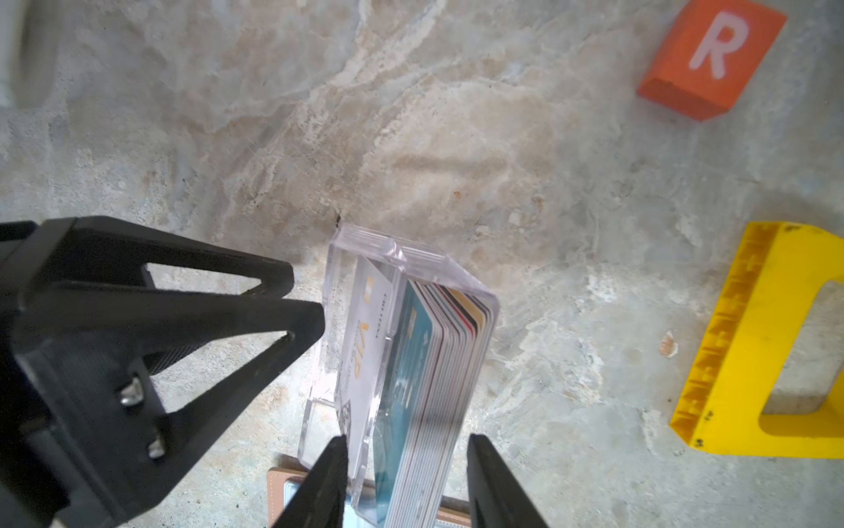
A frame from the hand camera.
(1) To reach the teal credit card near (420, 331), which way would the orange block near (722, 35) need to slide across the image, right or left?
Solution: left
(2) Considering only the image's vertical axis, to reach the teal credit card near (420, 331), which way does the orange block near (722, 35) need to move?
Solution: down
